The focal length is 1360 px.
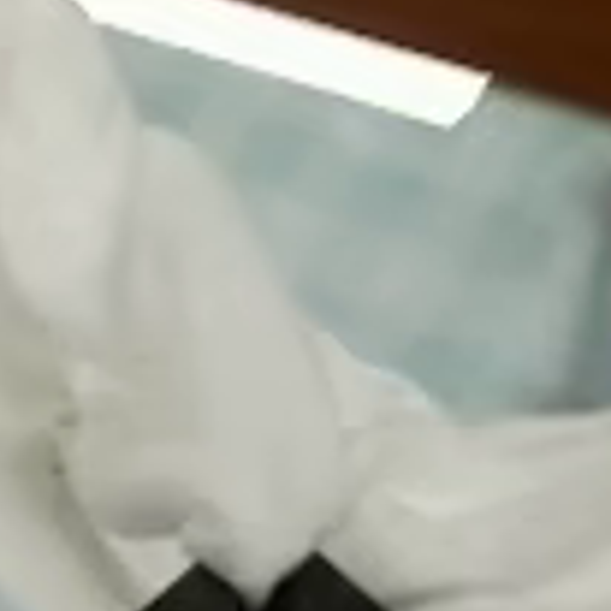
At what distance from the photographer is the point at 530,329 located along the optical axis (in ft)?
2.162

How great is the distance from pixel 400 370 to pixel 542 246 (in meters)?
0.094

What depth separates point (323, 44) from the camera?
0.754 m

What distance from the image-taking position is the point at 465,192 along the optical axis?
2.292 ft

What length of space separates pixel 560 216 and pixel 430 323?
0.084m

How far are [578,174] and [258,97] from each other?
0.184 m

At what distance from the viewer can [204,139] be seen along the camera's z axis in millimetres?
758

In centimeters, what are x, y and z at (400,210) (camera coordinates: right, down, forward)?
(4.9, -4.9, 70.3)

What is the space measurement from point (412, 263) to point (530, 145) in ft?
0.287

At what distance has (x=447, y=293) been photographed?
67.7 centimetres

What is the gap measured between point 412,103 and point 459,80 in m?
0.028

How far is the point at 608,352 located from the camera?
25.38 inches

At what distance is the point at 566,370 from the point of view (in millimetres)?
646

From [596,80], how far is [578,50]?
20 millimetres

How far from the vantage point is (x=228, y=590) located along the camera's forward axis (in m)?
0.173

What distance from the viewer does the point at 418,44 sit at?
0.743 meters

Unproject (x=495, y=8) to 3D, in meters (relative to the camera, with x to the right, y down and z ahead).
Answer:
(0.099, -0.155, 0.716)

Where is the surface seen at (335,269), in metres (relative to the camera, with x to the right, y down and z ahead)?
(0.015, -0.018, 0.698)
